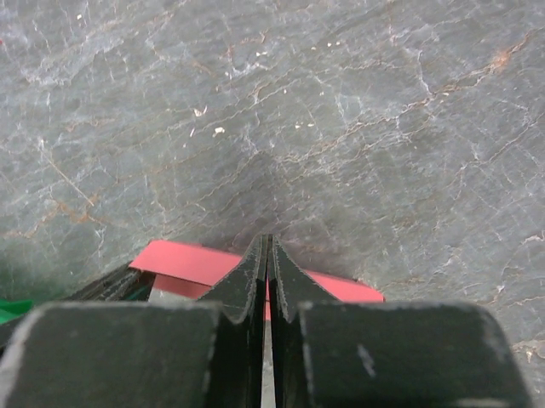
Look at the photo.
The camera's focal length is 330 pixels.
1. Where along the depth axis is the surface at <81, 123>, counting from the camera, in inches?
11.4 in
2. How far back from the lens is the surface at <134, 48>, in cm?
29.7 cm
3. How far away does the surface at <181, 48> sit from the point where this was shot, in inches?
11.5 in
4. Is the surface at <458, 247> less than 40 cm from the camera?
yes
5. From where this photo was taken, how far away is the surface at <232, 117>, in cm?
27.6 cm
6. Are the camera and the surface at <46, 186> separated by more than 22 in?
no
